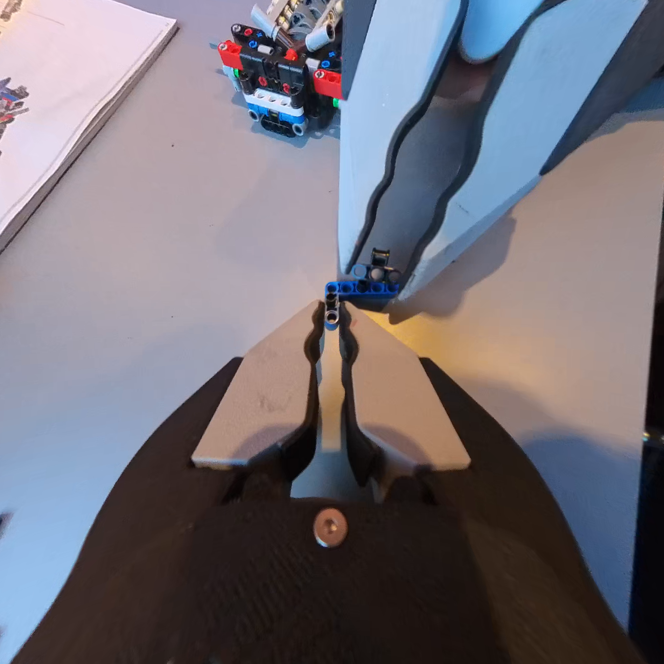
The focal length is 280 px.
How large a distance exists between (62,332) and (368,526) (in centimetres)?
19.8

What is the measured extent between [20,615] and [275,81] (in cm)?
29.7

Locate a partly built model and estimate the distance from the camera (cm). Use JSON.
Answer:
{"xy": [280, 78], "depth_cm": 15.7}

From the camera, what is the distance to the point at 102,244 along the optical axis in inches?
6.83

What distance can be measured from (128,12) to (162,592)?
14.05 inches

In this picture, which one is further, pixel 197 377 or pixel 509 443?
pixel 197 377

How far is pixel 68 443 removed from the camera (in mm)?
147

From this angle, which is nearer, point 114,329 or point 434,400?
point 434,400

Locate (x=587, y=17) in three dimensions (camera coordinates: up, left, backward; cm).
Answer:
(8.3, -6.7, -7.4)

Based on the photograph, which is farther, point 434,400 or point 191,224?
point 191,224

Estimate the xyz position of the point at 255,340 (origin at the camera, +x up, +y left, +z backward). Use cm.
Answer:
(-0.4, 4.1, -15.4)

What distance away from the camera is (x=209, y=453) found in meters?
0.066

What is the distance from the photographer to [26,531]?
13.8cm

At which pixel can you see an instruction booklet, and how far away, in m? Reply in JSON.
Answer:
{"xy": [70, 86], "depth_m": 0.201}

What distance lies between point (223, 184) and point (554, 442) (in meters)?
0.231

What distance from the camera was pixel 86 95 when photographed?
0.198 m

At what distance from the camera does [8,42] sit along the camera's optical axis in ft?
0.711

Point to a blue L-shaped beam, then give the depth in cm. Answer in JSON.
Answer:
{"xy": [382, 287], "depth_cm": 13.8}

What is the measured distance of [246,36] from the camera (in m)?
0.168

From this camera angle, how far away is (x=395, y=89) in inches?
3.61
